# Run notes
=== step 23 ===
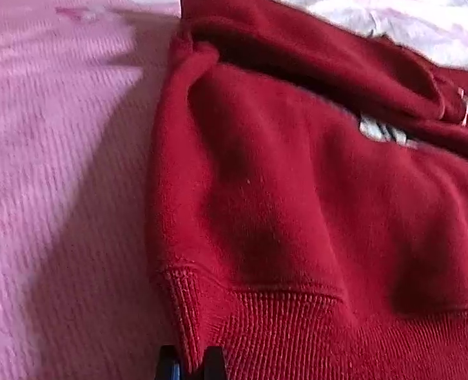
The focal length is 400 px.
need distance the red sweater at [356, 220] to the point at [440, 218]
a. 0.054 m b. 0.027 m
a
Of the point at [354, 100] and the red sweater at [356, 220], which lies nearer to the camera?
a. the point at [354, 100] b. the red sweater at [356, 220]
b
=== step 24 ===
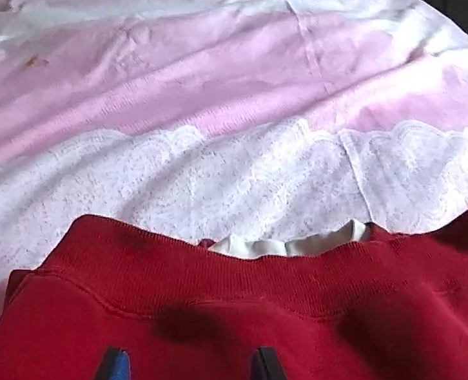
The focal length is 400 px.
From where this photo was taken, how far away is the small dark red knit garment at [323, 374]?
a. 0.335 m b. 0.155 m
b
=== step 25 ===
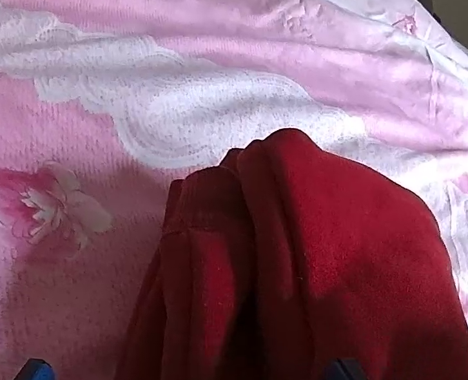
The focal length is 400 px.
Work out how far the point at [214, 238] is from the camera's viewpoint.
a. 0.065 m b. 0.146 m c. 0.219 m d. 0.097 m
b
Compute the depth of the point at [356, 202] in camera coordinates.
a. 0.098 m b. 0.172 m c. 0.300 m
b
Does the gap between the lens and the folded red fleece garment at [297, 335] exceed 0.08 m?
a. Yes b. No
a
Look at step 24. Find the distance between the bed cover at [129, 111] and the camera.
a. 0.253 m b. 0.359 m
b
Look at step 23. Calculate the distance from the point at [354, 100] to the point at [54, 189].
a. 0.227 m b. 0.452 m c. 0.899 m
a
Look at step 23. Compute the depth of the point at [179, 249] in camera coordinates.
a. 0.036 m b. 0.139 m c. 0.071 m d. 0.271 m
b
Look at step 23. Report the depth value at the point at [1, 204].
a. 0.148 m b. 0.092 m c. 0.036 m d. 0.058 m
a
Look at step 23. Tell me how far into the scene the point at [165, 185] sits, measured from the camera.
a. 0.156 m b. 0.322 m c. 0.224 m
a
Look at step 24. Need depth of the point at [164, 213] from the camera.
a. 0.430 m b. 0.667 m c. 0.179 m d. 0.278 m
d
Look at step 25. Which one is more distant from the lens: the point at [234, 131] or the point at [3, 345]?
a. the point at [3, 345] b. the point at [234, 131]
b
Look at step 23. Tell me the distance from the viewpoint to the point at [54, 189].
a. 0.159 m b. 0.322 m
a
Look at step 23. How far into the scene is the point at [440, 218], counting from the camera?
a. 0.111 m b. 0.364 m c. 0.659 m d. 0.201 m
d
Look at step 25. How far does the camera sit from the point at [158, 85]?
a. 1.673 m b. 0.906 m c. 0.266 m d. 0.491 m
c
